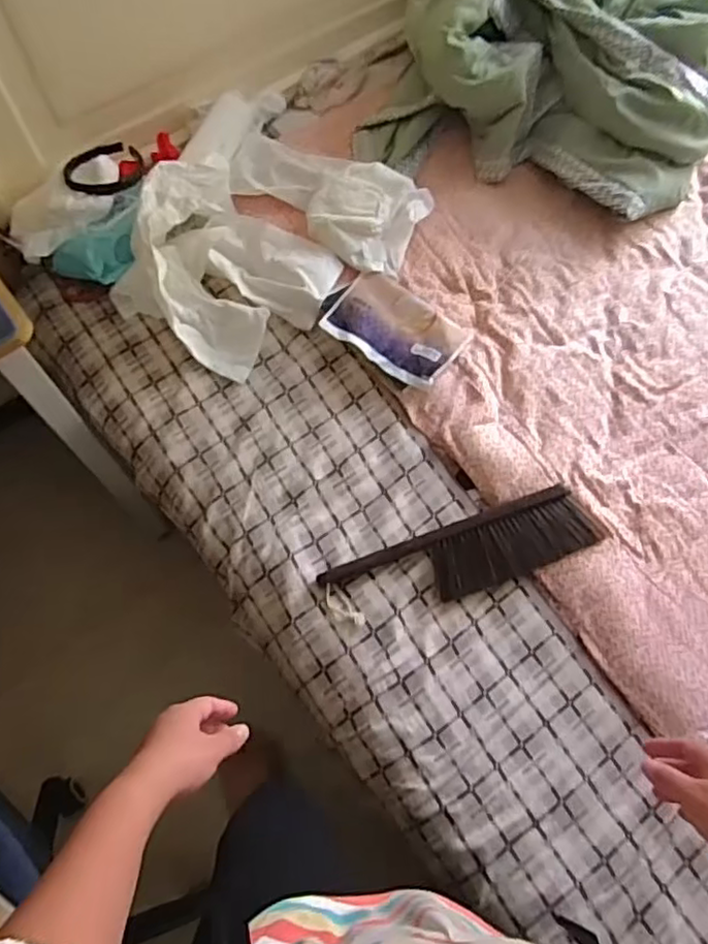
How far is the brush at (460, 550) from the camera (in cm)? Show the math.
Opposite edges: (322, 588), (575, 499)
Real size across the line of sight ≈ 35.7 cm
Apparent size = √((575 - 322)² + (588 - 499)²) = 268 px
Focal length ≈ 650 px
Distance = focal length · real size / apparent size = 650 · 35.7 / 268 = 86.6 cm
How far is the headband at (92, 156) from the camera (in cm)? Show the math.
Opposite edges: (66, 186), (141, 155)
Real size across the line of sight ≈ 13.2 cm
Apparent size = √((141 - 66)² + (186 - 155)²) = 81 px
Distance = focal length · real size / apparent size = 650 · 13.2 / 81 = 105.9 cm
